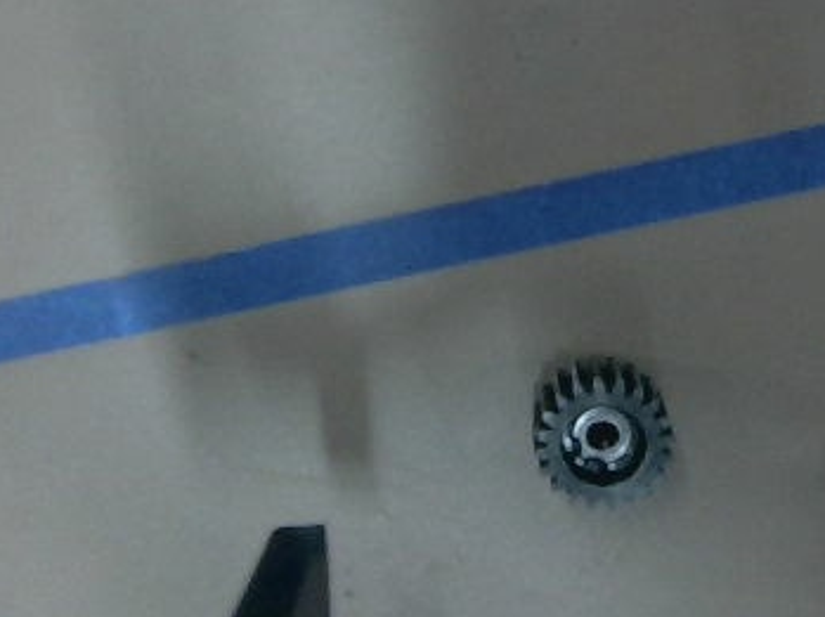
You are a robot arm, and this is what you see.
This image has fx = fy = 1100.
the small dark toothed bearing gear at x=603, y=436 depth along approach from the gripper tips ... 0.015 m
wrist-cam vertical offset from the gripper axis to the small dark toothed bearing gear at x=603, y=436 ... 0.014 m up
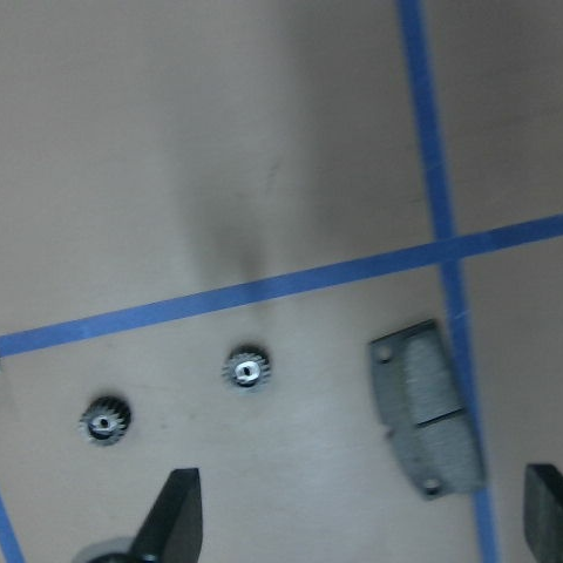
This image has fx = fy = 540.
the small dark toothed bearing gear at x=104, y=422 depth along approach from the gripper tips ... 0.098 m
